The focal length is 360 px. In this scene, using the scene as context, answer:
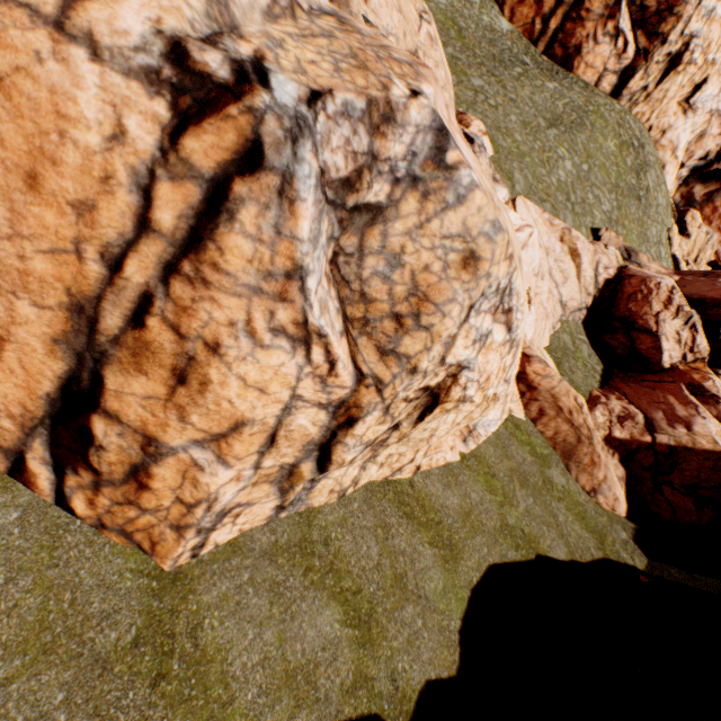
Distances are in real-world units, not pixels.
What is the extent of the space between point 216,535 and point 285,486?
163 centimetres

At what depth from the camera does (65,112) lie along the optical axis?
4711 mm

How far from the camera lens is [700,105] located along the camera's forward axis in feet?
137

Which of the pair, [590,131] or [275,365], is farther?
[590,131]

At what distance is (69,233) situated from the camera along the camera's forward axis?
511 centimetres

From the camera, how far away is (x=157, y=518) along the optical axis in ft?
22.3

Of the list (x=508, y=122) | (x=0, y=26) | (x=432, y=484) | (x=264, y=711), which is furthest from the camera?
(x=508, y=122)

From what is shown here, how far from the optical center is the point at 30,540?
6.37 meters

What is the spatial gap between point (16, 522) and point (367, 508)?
7099 mm

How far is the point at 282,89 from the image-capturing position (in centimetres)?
510

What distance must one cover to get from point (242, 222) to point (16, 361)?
4.46 meters

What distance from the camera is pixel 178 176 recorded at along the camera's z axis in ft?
16.6

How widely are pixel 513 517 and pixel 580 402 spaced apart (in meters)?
6.28

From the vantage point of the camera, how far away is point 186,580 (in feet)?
23.0

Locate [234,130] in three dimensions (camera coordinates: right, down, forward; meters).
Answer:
(-1.67, -3.06, 4.78)

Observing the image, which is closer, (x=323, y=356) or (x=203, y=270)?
(x=203, y=270)

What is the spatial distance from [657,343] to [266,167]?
23.3 metres

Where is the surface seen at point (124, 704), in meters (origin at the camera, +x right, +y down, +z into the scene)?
(-3.81, 5.56, 5.82)

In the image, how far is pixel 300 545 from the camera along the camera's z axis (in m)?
8.27

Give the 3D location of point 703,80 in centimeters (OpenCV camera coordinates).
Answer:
(3774, -3080, 3966)

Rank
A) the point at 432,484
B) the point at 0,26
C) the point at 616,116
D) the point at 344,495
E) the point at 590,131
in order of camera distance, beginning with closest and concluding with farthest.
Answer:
the point at 0,26 → the point at 344,495 → the point at 432,484 → the point at 590,131 → the point at 616,116

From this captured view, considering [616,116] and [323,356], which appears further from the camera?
[616,116]

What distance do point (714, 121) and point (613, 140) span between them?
26.0m
